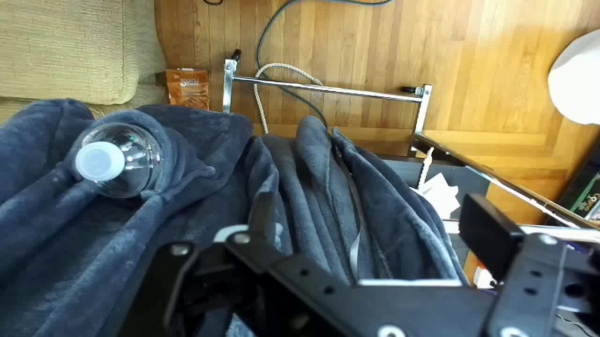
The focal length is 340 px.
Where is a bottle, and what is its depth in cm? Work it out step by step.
Location: (116, 159)
Endpoints: (75, 157), (160, 163)
Apparent size = √((160 − 75)² + (163 − 157)²) = 85 px
Real size ≈ 6.6 cm
Distance = focal length × real size ÷ apparent size = 340 × 6.6 ÷ 85 = 26.4 cm
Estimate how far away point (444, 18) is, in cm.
127.5
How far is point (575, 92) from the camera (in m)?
1.313
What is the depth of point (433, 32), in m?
1.286
